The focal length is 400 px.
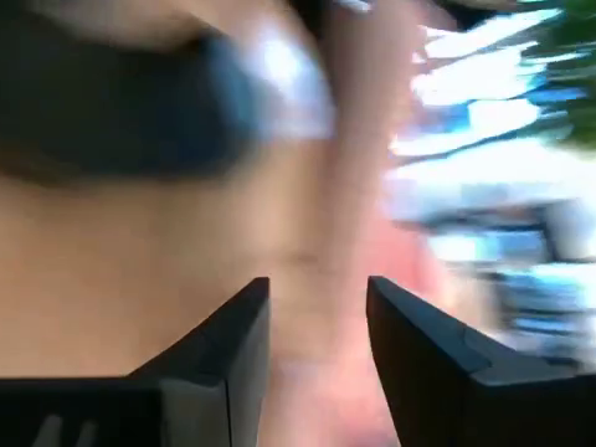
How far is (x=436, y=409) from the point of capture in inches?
2.68

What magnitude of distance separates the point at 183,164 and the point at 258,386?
20.6cm

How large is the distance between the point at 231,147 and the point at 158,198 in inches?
2.59

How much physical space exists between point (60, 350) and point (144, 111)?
150mm

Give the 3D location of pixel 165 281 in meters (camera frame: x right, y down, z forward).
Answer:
(-0.090, 0.039, 0.269)

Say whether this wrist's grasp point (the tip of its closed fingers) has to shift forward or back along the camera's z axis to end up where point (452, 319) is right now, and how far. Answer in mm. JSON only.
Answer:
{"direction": "back", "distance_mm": 31}

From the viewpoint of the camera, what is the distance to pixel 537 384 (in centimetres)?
4.5

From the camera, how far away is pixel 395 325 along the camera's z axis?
8.4cm

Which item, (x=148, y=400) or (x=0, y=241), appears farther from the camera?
(x=0, y=241)

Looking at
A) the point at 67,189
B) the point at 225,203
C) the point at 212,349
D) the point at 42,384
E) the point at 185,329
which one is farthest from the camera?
the point at 225,203

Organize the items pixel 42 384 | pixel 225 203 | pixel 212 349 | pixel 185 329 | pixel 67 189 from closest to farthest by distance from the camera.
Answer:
1. pixel 42 384
2. pixel 212 349
3. pixel 67 189
4. pixel 185 329
5. pixel 225 203

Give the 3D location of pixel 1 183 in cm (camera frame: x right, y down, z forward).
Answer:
(-14.5, -2.0, 19.1)

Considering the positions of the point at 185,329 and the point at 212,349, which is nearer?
the point at 212,349

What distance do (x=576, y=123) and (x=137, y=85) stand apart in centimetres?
45.7

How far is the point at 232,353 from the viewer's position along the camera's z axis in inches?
2.52

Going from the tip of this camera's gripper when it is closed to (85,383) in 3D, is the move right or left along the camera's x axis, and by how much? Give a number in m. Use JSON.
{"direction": "left", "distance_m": 0.026}

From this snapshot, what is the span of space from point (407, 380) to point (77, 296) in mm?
192

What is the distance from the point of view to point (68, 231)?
215mm

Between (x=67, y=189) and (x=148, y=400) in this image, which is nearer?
(x=148, y=400)

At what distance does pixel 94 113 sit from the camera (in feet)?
0.729

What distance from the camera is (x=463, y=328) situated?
0.244 ft

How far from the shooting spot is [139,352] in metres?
0.237

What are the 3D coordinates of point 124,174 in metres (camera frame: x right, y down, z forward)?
(-0.099, -0.028, 0.226)

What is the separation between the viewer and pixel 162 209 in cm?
28.1

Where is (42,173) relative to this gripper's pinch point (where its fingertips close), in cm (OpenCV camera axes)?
(-14.3, -4.5, 9.8)

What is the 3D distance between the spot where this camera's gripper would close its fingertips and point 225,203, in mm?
252
